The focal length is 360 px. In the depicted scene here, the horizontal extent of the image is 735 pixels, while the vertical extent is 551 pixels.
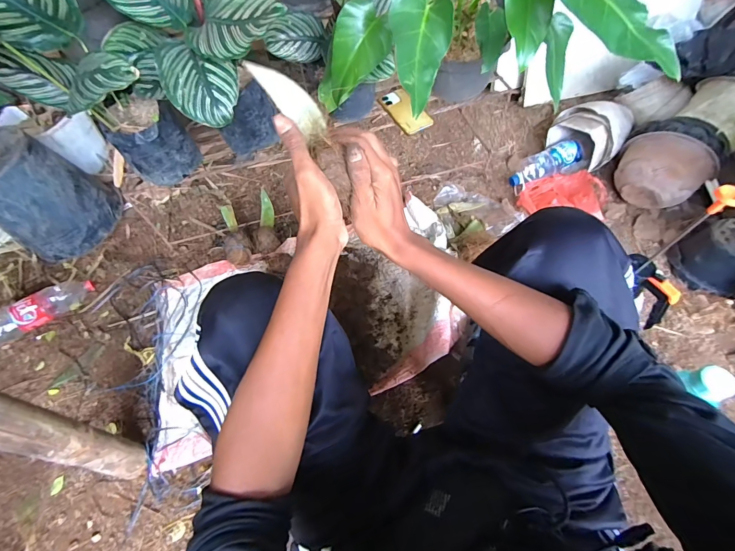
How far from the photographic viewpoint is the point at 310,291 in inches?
13.64

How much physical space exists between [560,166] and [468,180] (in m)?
0.27

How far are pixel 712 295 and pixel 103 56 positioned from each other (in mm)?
1340

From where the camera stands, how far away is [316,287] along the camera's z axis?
35.2 centimetres

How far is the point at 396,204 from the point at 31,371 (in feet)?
3.76

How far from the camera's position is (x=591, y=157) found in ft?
3.57

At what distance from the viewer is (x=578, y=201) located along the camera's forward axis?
104.3 cm

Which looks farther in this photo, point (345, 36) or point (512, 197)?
point (512, 197)

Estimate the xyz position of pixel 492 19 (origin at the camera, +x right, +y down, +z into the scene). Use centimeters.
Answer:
(24.4, -50.3, 69.3)

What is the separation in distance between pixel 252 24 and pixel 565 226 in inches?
21.68

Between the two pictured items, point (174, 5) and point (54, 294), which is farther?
point (54, 294)

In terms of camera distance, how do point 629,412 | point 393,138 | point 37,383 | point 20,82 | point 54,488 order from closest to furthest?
point 629,412 < point 20,82 < point 54,488 < point 37,383 < point 393,138

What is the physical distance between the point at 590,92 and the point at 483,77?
2.396 ft

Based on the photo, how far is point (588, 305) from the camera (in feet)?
1.18

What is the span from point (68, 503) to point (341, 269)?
799 mm

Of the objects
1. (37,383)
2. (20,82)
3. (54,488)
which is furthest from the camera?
(37,383)

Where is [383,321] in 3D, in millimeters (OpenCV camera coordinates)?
(39, 116, 922)

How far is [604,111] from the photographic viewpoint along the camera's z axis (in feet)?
3.27

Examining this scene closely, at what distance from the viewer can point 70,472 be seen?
77.9cm

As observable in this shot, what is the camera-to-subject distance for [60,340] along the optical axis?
0.99 m

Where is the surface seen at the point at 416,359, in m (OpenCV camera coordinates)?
(0.112, 0.193, 0.834)

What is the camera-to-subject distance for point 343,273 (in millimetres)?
1003

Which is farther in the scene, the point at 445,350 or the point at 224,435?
the point at 445,350
